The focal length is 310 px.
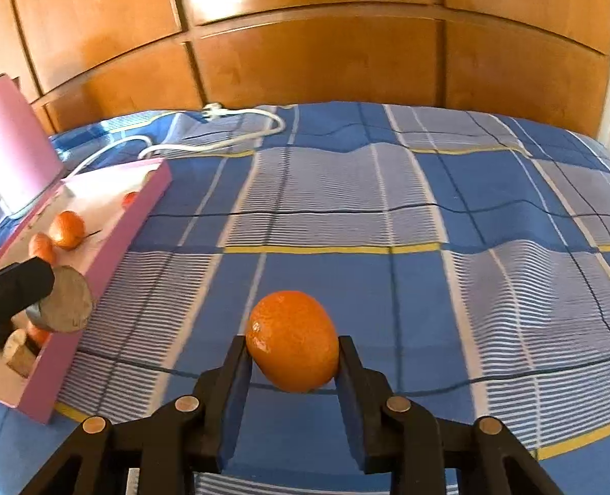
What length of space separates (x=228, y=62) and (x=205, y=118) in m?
0.102

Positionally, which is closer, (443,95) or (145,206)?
(145,206)

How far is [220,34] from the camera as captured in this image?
39.1 cm

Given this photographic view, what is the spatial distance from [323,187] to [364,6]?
0.310 metres

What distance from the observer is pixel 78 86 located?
434 millimetres

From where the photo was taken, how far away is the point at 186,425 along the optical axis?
0.214 ft

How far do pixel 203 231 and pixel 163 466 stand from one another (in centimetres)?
22.9

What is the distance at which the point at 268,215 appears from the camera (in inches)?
10.48

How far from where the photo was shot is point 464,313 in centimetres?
17.1

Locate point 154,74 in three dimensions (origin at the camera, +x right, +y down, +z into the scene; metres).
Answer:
(-0.253, -0.302, 0.434)

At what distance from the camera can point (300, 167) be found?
31.5cm

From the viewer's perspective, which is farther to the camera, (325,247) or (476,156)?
(476,156)

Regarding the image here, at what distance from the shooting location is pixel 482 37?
0.347m

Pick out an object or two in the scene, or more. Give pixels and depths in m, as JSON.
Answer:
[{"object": "blue checked cloth", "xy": [451, 230], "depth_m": 0.226}, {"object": "orange", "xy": [292, 348], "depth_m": 0.098}]

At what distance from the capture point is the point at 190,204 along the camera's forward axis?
296 mm

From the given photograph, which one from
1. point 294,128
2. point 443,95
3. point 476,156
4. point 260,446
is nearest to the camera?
point 260,446

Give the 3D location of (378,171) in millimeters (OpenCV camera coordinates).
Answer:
(72, -74, 293)

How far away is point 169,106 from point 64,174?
0.224 m
